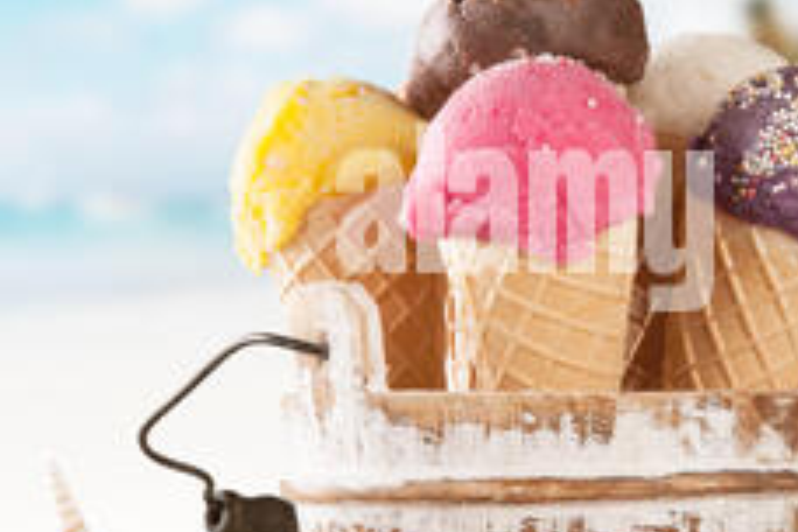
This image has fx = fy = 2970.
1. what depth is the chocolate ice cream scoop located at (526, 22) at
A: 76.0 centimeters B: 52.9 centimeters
A: 76.0 centimeters
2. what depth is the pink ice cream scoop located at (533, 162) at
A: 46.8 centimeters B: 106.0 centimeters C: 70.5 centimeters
C: 70.5 centimeters
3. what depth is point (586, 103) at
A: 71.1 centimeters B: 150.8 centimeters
A: 71.1 centimeters
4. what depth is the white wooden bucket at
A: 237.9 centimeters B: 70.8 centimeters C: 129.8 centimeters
B: 70.8 centimeters
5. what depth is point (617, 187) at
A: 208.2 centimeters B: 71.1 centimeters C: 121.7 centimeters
B: 71.1 centimeters
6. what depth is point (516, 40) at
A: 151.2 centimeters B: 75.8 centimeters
B: 75.8 centimeters
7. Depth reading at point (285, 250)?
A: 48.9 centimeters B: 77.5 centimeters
B: 77.5 centimeters
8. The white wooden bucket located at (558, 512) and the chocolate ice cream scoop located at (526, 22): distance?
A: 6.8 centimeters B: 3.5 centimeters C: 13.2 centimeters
C: 13.2 centimeters
